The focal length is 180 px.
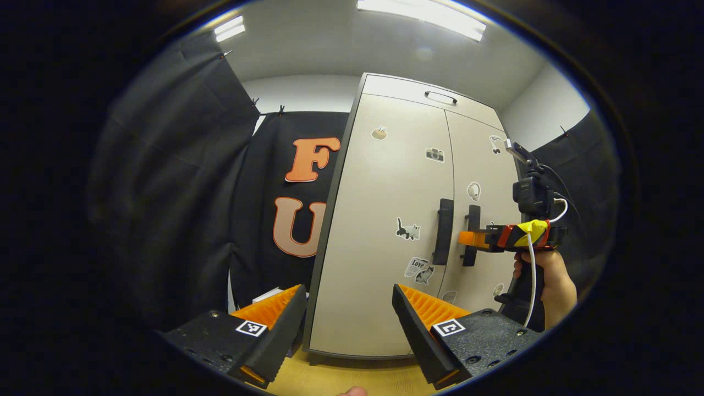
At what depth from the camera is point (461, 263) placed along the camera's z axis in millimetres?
309

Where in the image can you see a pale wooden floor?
[352,377]

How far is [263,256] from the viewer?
0.766 meters

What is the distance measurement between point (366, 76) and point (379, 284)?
2.319 ft

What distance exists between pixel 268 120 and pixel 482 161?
119.3cm

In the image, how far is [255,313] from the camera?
79 mm

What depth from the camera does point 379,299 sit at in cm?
30.1

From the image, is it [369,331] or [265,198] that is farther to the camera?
[265,198]

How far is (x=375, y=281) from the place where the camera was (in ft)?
1.017

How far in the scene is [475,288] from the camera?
0.290 m

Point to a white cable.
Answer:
(534, 276)

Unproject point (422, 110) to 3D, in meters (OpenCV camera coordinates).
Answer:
(0.209, -0.295, 0.413)

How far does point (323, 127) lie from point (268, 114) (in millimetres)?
466

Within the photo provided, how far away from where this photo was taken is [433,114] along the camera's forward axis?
1.340 feet

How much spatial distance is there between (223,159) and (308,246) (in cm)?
63.9

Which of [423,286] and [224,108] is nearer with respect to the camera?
[423,286]

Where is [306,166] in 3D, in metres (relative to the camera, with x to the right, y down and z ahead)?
(-0.222, -0.197, 0.857)

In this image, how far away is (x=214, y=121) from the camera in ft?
1.804

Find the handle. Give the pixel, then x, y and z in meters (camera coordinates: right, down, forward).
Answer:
(474, 217), at (0.262, 0.040, 0.302)

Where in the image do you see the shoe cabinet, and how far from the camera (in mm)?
(379, 231), 333 mm

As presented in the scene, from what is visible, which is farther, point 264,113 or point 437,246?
point 264,113
